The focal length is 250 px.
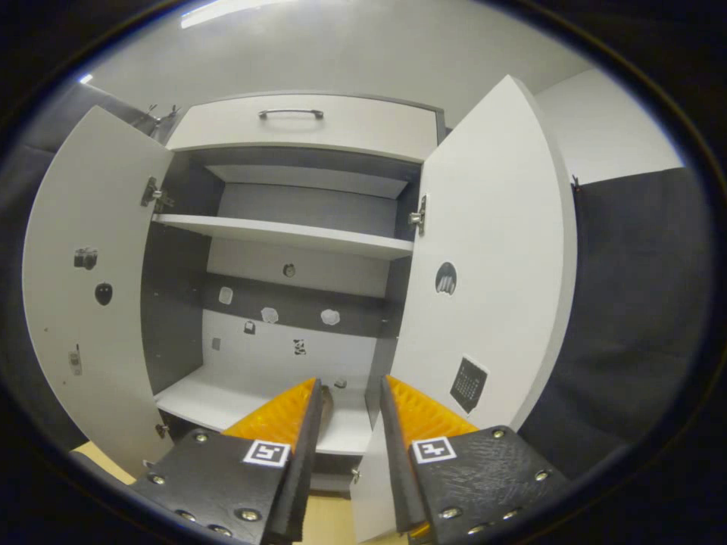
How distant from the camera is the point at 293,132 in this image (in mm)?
317

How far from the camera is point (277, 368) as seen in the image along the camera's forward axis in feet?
1.948

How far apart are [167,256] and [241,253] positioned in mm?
218

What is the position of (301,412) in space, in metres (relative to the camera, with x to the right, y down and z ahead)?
(-0.029, 0.077, 0.097)

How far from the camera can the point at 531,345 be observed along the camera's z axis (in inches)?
3.91

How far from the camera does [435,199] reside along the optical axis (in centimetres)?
27.1

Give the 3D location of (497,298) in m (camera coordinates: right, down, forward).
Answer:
(0.086, 0.018, 0.139)

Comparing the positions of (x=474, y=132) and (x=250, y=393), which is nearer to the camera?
(x=474, y=132)

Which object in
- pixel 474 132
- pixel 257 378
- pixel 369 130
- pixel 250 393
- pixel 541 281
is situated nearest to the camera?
pixel 541 281

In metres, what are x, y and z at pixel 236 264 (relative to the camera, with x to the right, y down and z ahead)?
(-0.339, -0.026, 0.589)

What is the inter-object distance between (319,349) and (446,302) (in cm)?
48.1

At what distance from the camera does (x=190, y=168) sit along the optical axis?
0.381 metres

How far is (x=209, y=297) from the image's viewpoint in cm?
57.7

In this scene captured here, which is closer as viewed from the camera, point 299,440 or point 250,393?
point 299,440

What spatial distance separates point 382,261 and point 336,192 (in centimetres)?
23.8

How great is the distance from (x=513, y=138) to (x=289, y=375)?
71.0cm

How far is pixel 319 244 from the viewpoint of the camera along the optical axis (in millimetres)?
458

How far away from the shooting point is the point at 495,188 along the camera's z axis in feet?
0.493

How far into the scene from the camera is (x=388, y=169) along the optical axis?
0.377m

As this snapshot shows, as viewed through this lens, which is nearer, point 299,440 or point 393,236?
point 299,440

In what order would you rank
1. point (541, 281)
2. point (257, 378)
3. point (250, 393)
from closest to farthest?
1. point (541, 281)
2. point (250, 393)
3. point (257, 378)

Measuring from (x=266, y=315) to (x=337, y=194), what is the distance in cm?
40.4

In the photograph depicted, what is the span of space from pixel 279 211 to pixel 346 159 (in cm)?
30.3
